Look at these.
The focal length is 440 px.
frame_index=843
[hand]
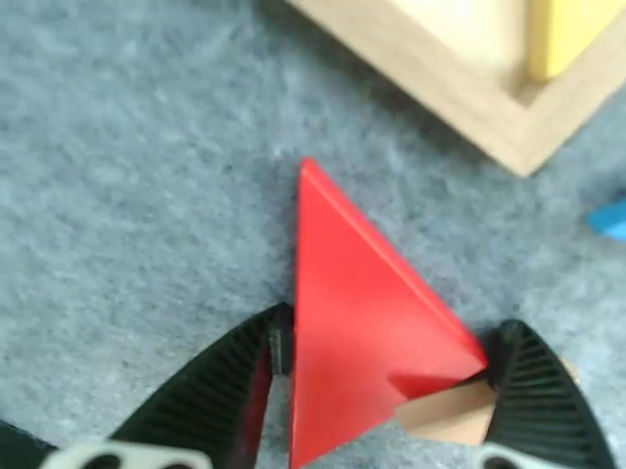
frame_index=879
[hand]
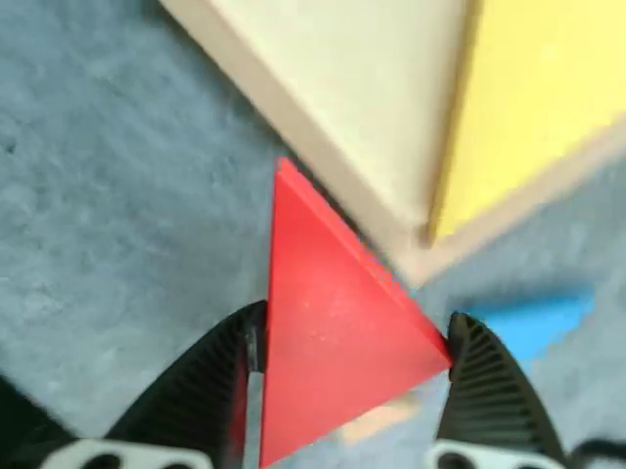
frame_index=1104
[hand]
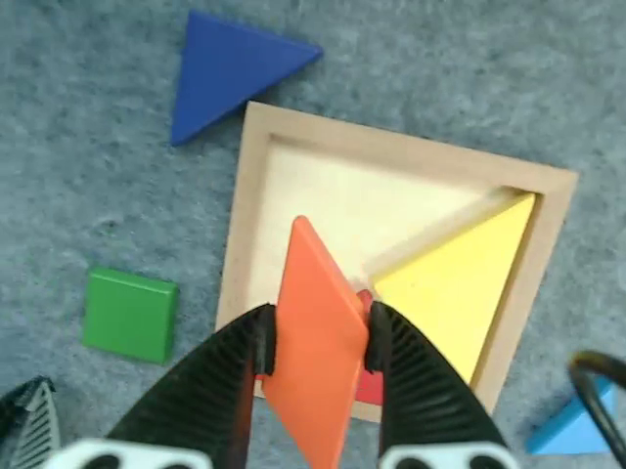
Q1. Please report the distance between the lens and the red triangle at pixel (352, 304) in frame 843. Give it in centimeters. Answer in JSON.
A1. {"result_cm": 9.5}

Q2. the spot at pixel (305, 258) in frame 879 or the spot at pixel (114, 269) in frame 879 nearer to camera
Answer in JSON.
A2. {"result": "spot at pixel (305, 258) in frame 879"}

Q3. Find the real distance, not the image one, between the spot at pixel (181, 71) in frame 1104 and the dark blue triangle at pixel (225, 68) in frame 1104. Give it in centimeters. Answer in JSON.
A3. {"result_cm": 1.6}

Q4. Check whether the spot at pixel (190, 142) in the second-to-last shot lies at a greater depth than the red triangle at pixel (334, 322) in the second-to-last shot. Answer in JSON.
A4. {"result": true}

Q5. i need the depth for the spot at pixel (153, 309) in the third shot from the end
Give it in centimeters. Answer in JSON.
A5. {"result_cm": 10.5}

